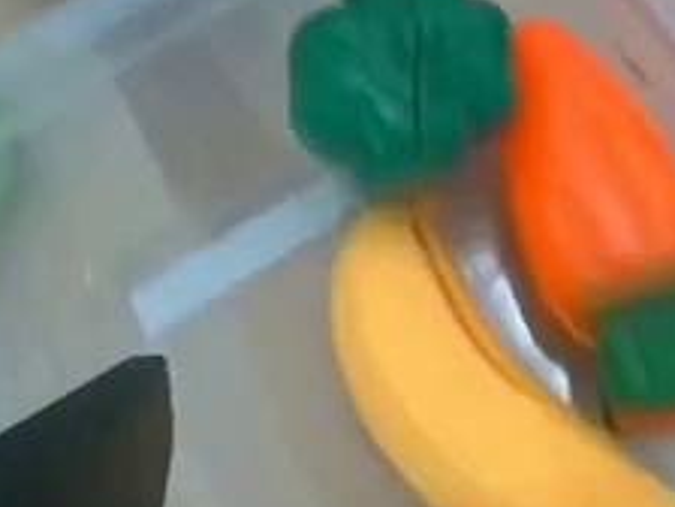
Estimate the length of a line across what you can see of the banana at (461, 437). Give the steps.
Physical span ~ 3.4 cm
Edges: (407, 487), (528, 377)
Span in pixels = sqrt((528 - 407)**2 + (487 - 377)**2) = 164 px
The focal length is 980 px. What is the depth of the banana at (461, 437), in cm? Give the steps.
Distance = focal length * physical span / span in pixels = 980 * 3.4 / 164 = 20.3 cm
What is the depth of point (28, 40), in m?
0.19
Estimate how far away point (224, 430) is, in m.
0.23
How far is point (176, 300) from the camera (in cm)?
24.1
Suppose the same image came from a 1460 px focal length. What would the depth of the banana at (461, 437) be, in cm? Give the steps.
Distance = focal length * physical span / span in pixels = 1460 * 3.4 / 164 = 30.3 cm
